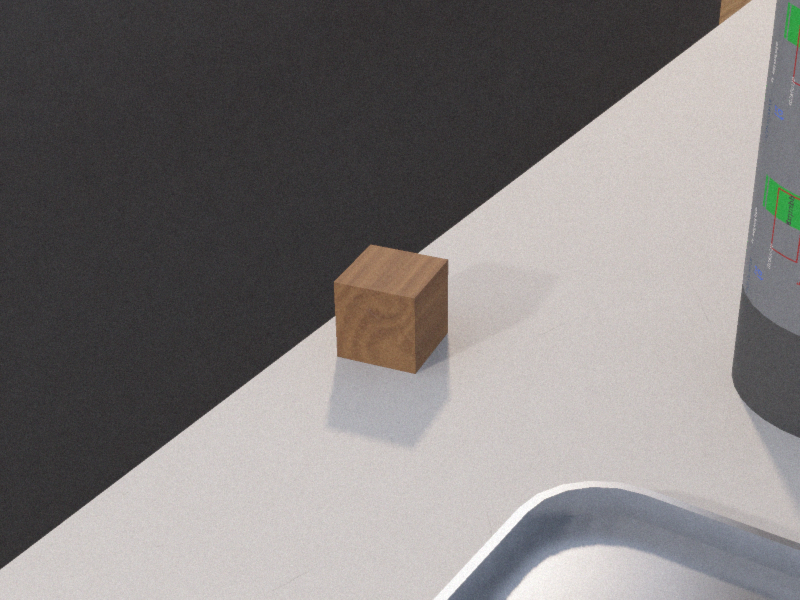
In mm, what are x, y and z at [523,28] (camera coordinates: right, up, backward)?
(103, 227, -1158)

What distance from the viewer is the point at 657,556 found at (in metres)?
0.432

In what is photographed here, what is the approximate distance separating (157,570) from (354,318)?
13.6 centimetres

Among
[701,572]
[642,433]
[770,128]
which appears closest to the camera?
[701,572]

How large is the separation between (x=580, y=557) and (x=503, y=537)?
2.7cm

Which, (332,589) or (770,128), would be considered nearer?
(332,589)

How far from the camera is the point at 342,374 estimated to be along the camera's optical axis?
0.531 meters

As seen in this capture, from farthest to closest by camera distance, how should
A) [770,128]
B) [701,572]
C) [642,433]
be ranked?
1. [642,433]
2. [770,128]
3. [701,572]

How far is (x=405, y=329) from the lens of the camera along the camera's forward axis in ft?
1.714

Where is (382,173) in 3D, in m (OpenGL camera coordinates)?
(-0.013, 0.093, -1.023)

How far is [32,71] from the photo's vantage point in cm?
70.3

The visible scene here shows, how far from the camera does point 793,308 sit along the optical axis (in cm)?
47.2

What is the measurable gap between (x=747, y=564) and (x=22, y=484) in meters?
0.473

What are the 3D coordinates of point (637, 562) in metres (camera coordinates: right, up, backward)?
(0.074, -0.081, -0.430)

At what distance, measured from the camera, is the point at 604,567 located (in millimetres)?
428

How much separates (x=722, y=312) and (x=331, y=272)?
0.468 metres

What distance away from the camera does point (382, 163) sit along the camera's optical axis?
3.346ft

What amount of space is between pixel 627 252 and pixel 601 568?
21.7cm

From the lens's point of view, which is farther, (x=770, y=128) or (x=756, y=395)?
(x=756, y=395)

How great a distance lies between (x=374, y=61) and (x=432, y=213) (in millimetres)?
170

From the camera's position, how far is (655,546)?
436 millimetres

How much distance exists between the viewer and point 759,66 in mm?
815
